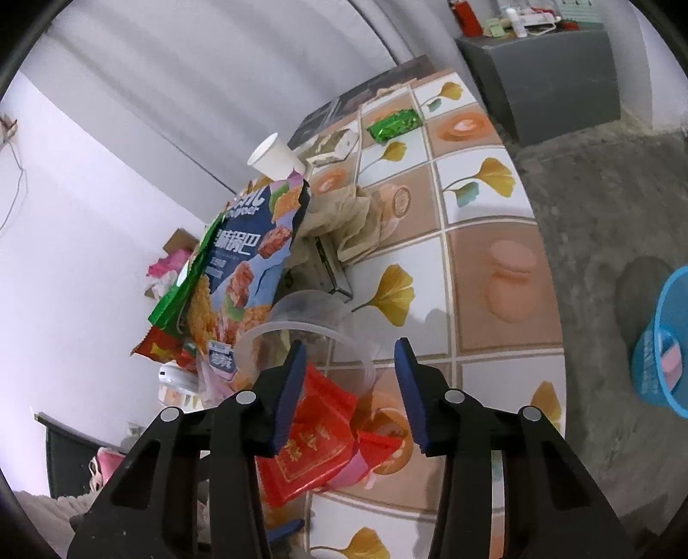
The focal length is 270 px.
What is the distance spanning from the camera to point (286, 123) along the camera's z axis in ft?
3.519

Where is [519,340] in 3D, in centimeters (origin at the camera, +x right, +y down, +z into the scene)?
(9.8, 3.3, 13.0)

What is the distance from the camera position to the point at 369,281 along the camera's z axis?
21.1 centimetres

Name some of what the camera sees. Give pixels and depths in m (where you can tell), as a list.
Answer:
- blue basket (662, 344)
- white paper cup (275, 159): 0.368 m
- small box (333, 148): 0.340 m
- grey cabinet (546, 78)
- red wrapper (314, 439)
- green wrapper (394, 125): 0.285 m

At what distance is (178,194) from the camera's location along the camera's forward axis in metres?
1.244

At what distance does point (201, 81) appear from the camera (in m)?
0.841

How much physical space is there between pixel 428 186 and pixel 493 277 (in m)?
0.111

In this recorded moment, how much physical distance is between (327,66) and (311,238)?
1.029 m

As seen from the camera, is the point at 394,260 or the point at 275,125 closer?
the point at 394,260

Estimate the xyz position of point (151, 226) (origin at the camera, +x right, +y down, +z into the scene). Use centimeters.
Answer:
(-125.4, -36.1, 129.0)

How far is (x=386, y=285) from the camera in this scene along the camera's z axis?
0.651 feet

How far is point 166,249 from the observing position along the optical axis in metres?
1.377

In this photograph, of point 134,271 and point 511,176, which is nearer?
point 511,176

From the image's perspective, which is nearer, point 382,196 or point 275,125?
point 382,196

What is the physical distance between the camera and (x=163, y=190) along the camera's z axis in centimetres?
117.4

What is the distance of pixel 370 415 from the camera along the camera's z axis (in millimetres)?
158

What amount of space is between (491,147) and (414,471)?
0.904 ft

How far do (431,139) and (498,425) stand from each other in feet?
0.931
